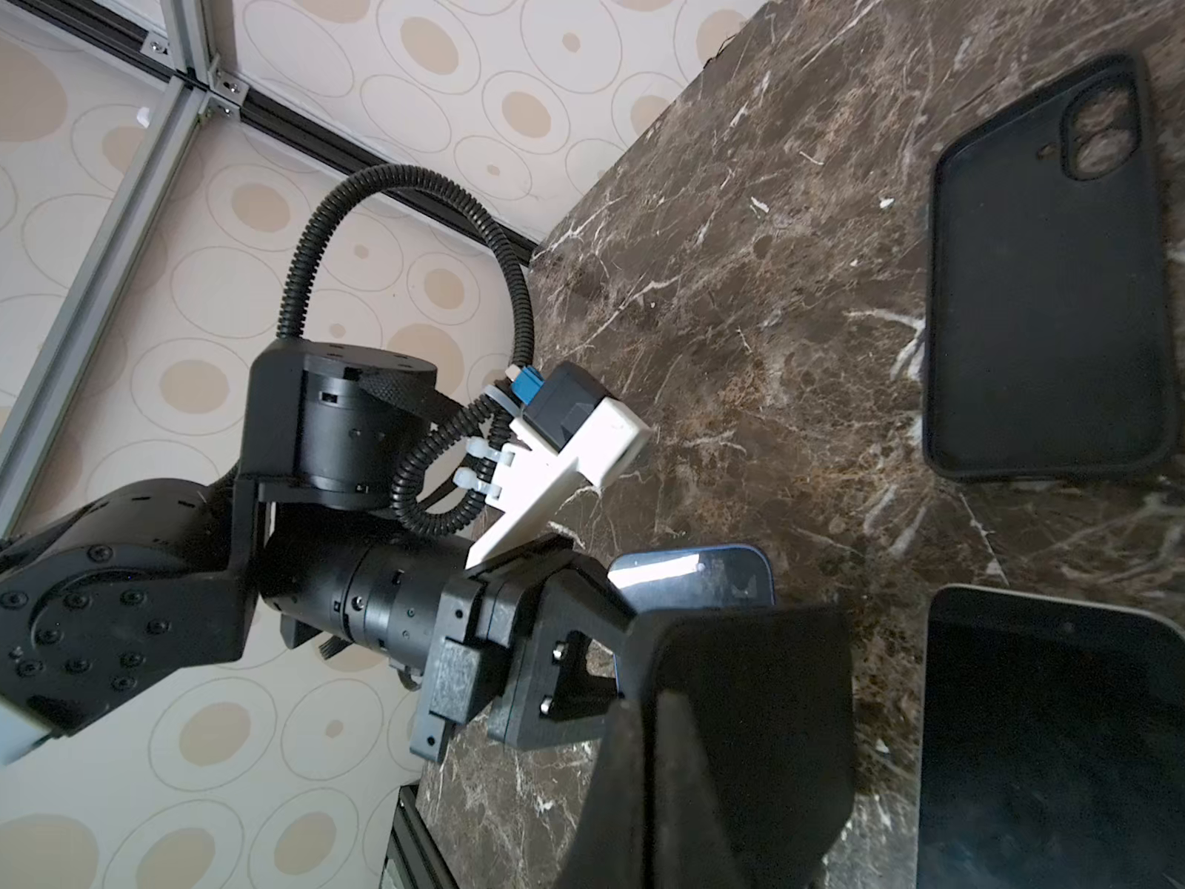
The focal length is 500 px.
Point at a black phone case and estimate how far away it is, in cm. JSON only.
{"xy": [1049, 368], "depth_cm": 18.1}
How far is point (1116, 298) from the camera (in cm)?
17.0
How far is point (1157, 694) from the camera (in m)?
0.135
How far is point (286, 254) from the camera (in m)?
0.634
